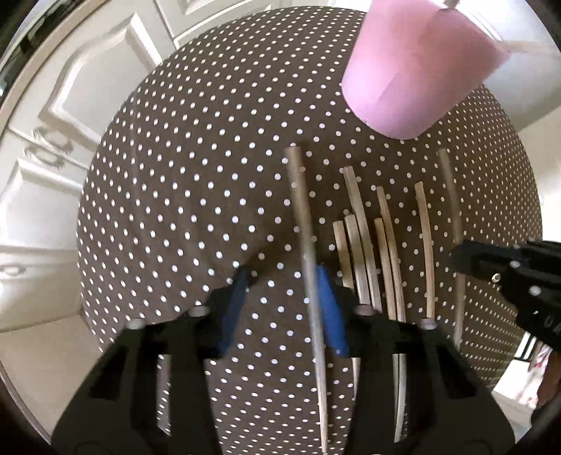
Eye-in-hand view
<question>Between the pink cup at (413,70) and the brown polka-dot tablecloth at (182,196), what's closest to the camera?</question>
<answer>The pink cup.</answer>
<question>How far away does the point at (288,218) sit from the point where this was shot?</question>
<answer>5 in.</answer>
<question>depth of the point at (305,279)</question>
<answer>5 in.</answer>
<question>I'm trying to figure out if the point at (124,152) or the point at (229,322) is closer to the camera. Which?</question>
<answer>The point at (229,322).</answer>
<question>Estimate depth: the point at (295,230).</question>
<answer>5 in.</answer>
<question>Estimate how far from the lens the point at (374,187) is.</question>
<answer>5 in.</answer>
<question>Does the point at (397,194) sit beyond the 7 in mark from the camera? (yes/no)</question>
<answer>No.</answer>
